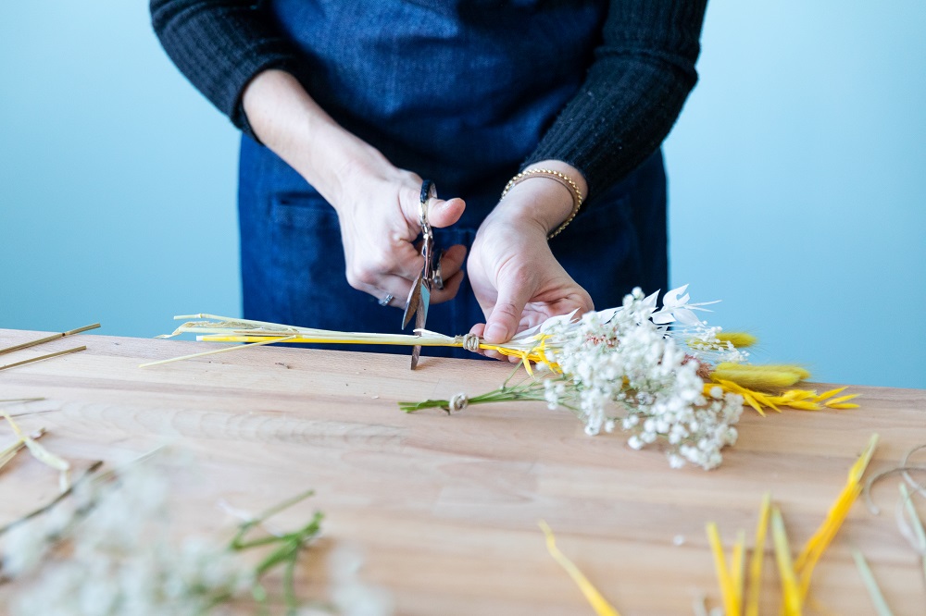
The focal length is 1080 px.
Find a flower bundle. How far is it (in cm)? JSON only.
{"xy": [604, 368], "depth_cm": 75.0}
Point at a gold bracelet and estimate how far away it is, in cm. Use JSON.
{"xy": [557, 178], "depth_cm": 98.8}
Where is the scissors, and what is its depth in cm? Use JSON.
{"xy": [426, 274], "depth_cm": 94.6}
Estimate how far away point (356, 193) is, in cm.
98.1
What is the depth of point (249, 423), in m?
0.769
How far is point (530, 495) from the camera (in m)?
0.700
